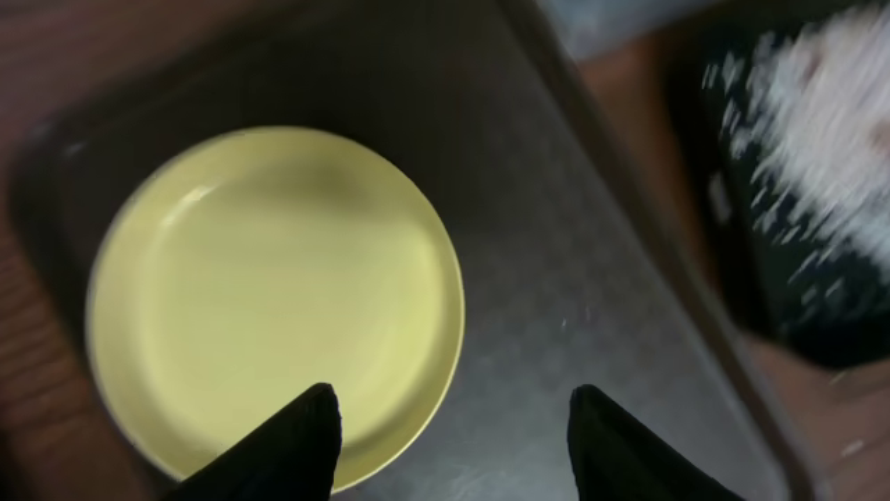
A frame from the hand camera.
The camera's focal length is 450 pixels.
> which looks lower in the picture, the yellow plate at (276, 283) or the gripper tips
The gripper tips are lower in the picture.
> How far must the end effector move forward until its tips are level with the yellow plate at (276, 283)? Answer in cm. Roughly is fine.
Around 14 centimeters forward.
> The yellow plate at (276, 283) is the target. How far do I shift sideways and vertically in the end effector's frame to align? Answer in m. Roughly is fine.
The gripper should go 0.09 meters to the left and 0.05 meters down.
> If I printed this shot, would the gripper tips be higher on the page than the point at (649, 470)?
Yes.
